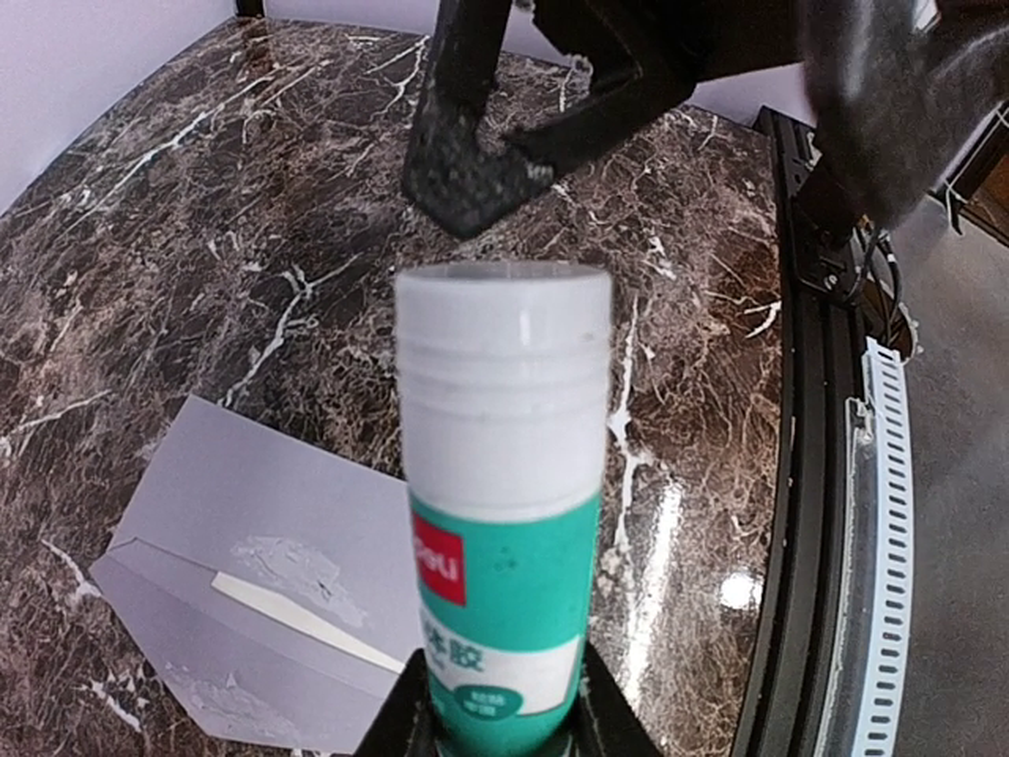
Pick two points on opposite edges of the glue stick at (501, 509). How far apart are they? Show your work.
Actual span ≈ 2.0 cm
Edges: (412, 509), (598, 509)
Span in the image = 598 - 412 = 186 px
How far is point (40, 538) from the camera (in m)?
0.239
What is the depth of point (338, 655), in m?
0.237
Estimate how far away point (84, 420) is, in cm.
28.0
